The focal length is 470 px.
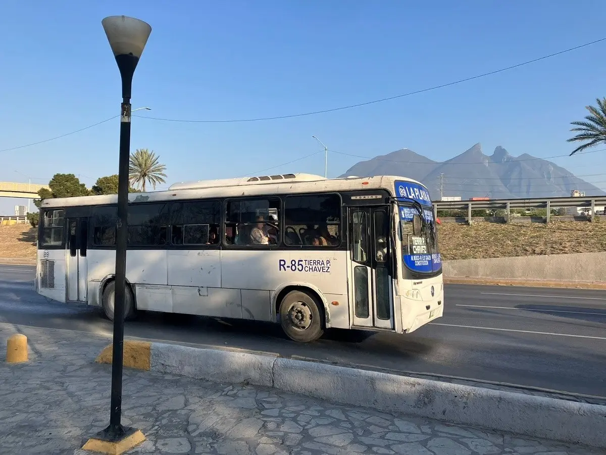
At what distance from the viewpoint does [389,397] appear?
15.9ft

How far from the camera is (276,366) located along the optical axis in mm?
5523

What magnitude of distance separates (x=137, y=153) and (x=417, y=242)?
53.4m

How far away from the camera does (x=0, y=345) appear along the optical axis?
814 centimetres

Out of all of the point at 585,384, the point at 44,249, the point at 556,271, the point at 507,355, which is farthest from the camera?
the point at 556,271

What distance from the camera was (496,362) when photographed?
290 inches

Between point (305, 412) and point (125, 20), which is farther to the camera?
point (305, 412)

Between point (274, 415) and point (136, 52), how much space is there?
3.78m

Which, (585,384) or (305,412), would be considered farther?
(585,384)

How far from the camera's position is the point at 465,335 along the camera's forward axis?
9.33 meters

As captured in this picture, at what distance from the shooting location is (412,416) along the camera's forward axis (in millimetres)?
4727

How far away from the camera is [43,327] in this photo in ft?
32.4

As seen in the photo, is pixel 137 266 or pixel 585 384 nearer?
pixel 585 384

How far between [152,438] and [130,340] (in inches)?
104

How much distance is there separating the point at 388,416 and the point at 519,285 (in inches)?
691

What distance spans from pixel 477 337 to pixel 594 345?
2002mm

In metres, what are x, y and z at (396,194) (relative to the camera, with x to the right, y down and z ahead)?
(1.60, -0.57, 8.01)

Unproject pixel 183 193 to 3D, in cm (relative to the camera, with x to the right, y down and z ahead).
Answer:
(-264, -75, 1026)

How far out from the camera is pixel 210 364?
591 cm

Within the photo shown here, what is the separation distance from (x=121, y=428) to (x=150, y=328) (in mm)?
6509

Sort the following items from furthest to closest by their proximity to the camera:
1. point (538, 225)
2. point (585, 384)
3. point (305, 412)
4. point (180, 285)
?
1. point (538, 225)
2. point (180, 285)
3. point (585, 384)
4. point (305, 412)

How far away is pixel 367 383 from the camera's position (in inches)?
195

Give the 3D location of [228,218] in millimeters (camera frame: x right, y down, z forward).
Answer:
(-1522, -191, 9523)
